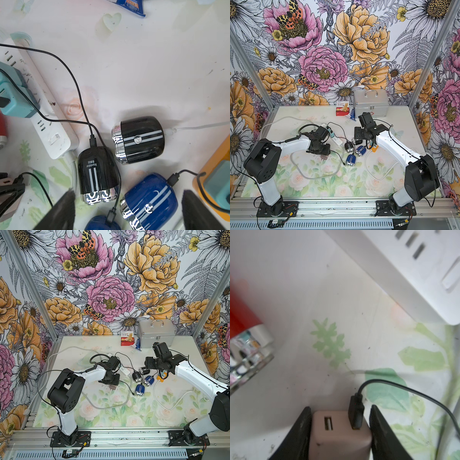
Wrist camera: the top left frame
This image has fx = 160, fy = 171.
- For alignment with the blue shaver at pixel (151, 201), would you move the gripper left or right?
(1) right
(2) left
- 1
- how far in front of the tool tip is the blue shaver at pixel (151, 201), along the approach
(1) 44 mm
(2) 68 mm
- 2
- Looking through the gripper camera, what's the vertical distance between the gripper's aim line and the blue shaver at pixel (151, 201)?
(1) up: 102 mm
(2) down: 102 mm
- 2
